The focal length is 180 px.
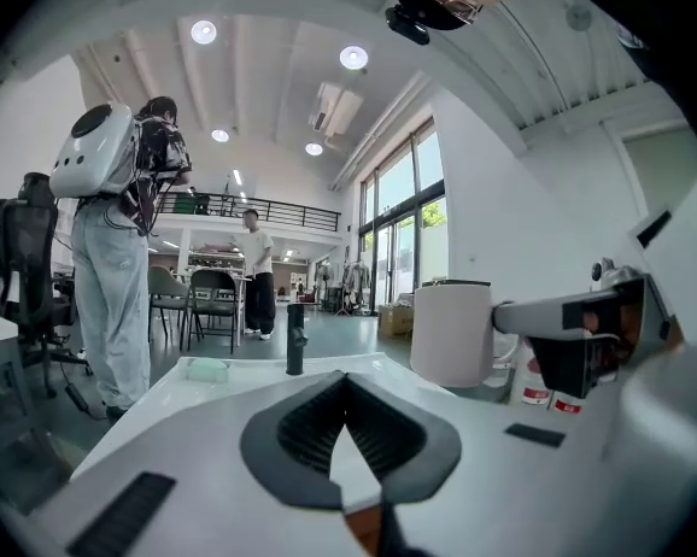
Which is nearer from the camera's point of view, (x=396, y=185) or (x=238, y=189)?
(x=396, y=185)

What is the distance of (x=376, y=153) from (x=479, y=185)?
345.2 centimetres

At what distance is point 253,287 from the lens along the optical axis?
2.25 m

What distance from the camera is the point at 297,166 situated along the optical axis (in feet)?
18.88

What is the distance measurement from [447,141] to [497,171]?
111.5cm

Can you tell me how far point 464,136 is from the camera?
81.16 inches

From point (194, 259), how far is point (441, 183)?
702.9cm

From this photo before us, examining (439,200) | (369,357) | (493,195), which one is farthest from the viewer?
(439,200)

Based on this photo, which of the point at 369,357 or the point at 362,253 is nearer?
the point at 369,357

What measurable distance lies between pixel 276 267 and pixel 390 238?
430.9 cm

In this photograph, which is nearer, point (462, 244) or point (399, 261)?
point (462, 244)

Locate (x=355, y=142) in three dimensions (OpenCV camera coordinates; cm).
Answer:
(21.5, -400.8, 471.0)

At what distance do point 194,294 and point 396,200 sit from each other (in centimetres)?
435.5

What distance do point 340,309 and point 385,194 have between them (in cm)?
330.9

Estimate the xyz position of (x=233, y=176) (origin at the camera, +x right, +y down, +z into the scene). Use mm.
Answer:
(-3703, -3366, 4917)

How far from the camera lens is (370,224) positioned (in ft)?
16.82

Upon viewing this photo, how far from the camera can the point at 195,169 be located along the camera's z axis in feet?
14.18

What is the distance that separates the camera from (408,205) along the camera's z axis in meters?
3.63

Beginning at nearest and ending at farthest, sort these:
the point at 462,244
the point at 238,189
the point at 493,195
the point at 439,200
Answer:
the point at 493,195, the point at 462,244, the point at 439,200, the point at 238,189

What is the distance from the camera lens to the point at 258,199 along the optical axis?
5281 millimetres

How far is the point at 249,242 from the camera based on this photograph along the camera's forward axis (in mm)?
2261

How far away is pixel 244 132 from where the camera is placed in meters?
4.43

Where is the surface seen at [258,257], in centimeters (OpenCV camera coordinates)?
(-116.5, -28.3, 221.6)
